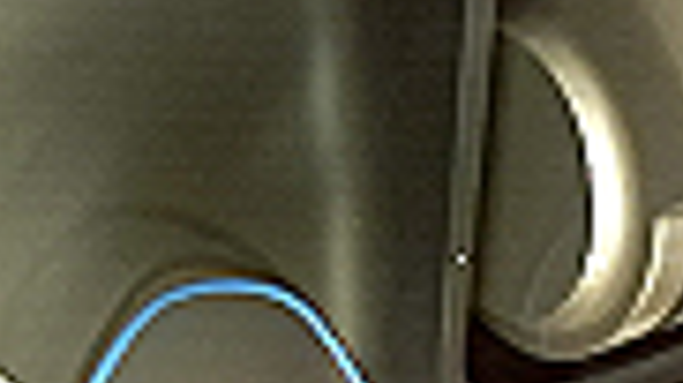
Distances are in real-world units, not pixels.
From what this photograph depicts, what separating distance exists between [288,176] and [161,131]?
0.152ft

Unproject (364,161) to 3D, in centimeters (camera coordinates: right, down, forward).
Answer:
(0.8, -1.0, 23.4)

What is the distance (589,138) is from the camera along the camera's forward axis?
18.7 cm

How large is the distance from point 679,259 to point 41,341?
19.4cm

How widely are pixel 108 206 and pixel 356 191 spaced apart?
0.08 meters

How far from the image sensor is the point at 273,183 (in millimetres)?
231

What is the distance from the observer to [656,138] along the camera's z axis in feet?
0.59

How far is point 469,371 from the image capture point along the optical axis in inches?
10.85

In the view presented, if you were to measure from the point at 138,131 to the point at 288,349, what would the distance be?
0.328ft

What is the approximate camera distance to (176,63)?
8.25 inches

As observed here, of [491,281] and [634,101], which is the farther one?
[491,281]

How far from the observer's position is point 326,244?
0.803ft

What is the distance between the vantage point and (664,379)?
356 mm

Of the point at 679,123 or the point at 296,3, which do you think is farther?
the point at 296,3

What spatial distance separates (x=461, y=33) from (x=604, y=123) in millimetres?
48

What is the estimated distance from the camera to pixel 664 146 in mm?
181

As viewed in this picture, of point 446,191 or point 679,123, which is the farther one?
point 446,191

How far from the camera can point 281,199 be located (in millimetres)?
234

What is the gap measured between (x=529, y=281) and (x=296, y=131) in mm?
91

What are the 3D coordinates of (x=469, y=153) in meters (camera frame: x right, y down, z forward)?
(0.040, -0.012, 0.216)

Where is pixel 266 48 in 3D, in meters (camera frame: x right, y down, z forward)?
(-0.025, -0.046, 0.219)
